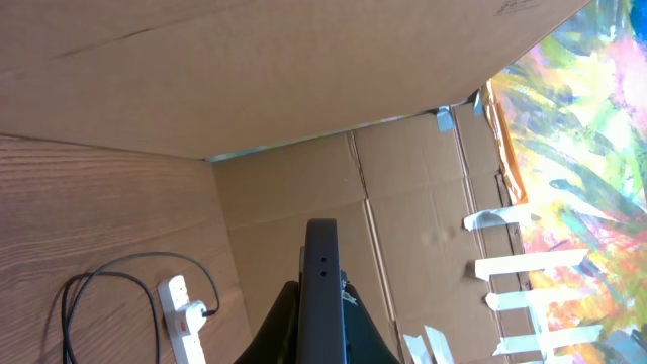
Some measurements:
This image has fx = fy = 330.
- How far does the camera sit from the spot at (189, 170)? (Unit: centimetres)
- ~84.6 cm
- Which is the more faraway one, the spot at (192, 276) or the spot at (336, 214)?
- the spot at (336, 214)
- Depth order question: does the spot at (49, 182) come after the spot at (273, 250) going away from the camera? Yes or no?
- no
